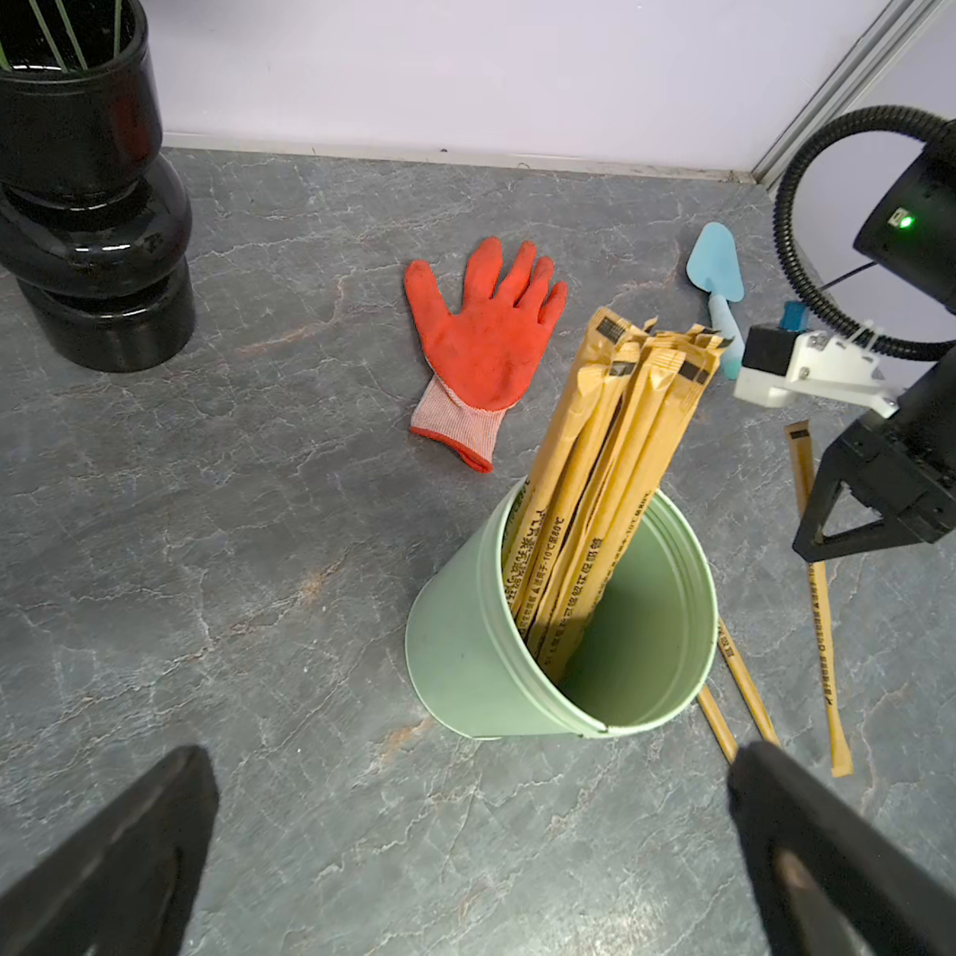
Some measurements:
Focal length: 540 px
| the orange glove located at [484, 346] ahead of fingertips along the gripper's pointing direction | 37.4 centimetres |
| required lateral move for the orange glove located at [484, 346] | right |
